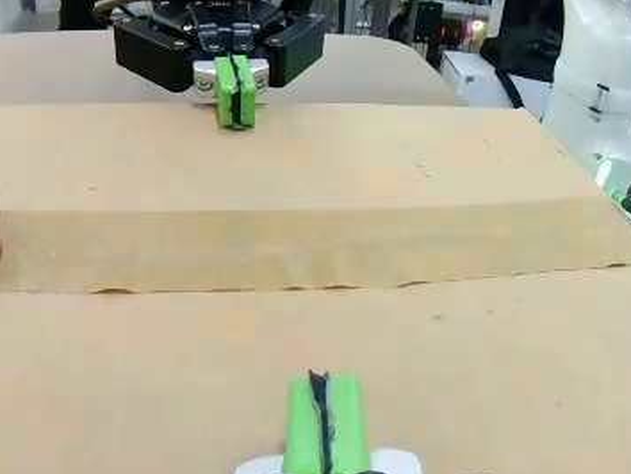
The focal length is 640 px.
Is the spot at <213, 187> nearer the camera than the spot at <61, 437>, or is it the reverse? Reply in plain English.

The spot at <61, 437>, I think.

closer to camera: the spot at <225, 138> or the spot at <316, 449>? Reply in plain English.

Closer: the spot at <316, 449>

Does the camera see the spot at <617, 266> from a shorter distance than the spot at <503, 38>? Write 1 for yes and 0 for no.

1

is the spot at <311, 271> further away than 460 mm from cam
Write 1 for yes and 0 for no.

0

